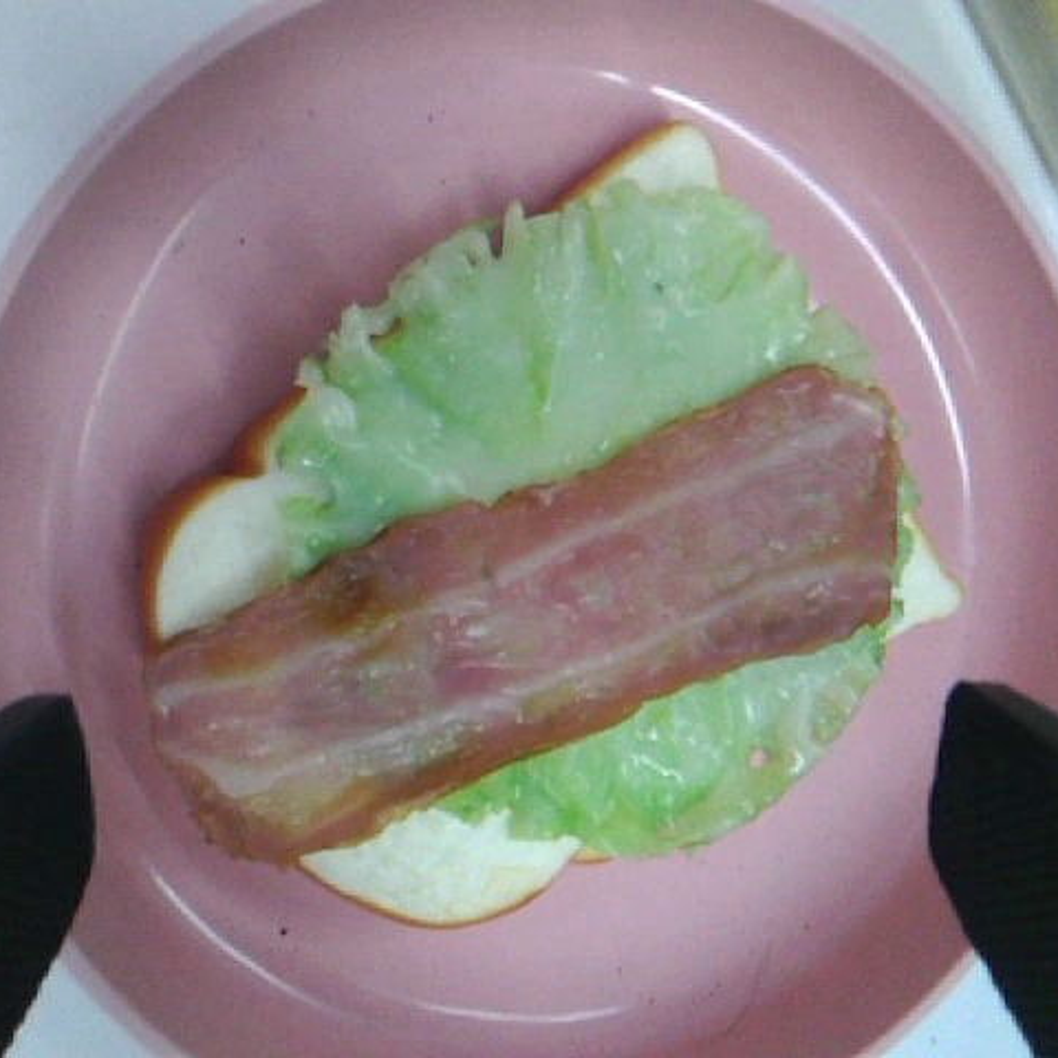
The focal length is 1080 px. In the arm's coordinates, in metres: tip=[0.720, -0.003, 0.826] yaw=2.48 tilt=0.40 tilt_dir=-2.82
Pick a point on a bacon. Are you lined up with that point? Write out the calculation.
Bacon: pixel (474, 640)
Where the gripper would land: (422, 661)
Error right in the picture: about 0.009 m
Error up in the picture: about 0.003 m
Picture right, in the arm's axes = (cos(yaw), sin(yaw)) = (cos(2.48), sin(2.48)) = (-0.789, 0.614)
Picture up, in the arm's axes = (-sin(yaw), cos(yaw)) = (-0.614, -0.789)
Move = error right * picture right + error up * picture up = 0.009 * (-0.789, 0.614) + 0.003 * (-0.614, -0.789) = (-0.009, 0.003) m
Target = tip + move = (0.720, -0.003) + (-0.009, 0.003) = (0.711, 0.000) m
Distance to move = sqrt((-0.009)^2 + 0.003^2) = 0.009 m
Lined up (within 0.02 m)? 0.009 < 0.02, so yes
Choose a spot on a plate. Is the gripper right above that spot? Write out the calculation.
Plate: pixel (258, 192)
Where the gripper would land: (422, 661)
Error right in the picture: about -0.026 m
Error up in the picture: about 0.077 m
Picture right, in the arm's axes = (cos(yaw), sin(yaw)) = (cos(2.48), sin(2.48)) = (-0.789, 0.614)
Picture up, in the arm's axes = (-sin(yaw), cos(yaw)) = (-0.614, -0.789)
Move = error right * picture right + error up * picture up = -0.026 * (-0.789, 0.614) + 0.077 * (-0.614, -0.789) = (-0.027, -0.077) m
Target = tip + move = (0.720, -0.003) + (-0.027, -0.077) = (0.693, -0.080) m
Distance to move = sqrt((-0.027)^2 + (-0.077)^2) = 0.082 m
Lined up (within 0.02 m)? 0.082 >= 0.02, so no
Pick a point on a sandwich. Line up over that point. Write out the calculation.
Sandwich: pixel (567, 556)
Where the gripper would land: (422, 661)
Error right in the picture: about 0.024 m
Error up in the picture: about 0.016 m
Picture right, in the arm's axes = (cos(yaw), sin(yaw)) = (cos(2.48), sin(2.48)) = (-0.789, 0.614)
Picture up, in the arm's axes = (-sin(yaw), cos(yaw)) = (-0.614, -0.789)
Move = error right * picture right + error up * picture up = 0.024 * (-0.789, 0.614) + 0.016 * (-0.614, -0.789) = (-0.029, 0.002) m
Target = tip + move = (0.720, -0.003) + (-0.029, 0.002) = (0.691, -0.001) m
Distance to move = sqrt((-0.029)^2 + 0.002^2) = 0.029 m
Already lined up (within 0.02 m)? 0.029 >= 0.02, so no
